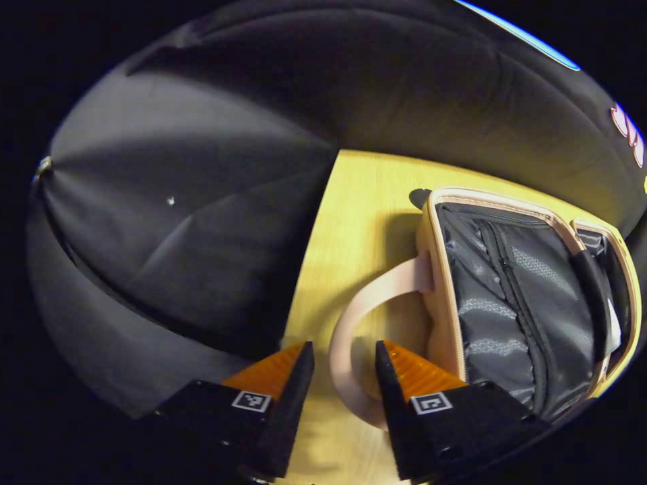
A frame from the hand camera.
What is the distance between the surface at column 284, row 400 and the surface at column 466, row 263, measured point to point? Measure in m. 0.163 metres
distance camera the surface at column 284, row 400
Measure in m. 0.067 metres
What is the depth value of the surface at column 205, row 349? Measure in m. 0.253 metres
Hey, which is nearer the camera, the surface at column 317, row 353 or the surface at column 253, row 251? The surface at column 317, row 353
